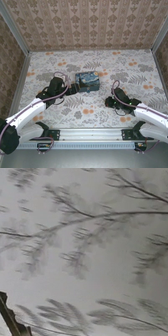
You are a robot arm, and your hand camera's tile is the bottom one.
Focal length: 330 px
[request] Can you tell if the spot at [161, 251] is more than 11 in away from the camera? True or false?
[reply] false
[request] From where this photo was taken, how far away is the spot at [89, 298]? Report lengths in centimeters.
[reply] 15.2 cm.
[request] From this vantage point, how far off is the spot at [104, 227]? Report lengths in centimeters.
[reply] About 14.8 cm.
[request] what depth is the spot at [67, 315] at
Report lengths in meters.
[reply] The camera is 0.156 m from the spot at [67, 315].
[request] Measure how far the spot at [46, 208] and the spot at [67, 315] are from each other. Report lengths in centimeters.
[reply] Around 5.3 cm, point to point.
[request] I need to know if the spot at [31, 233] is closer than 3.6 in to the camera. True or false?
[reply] false
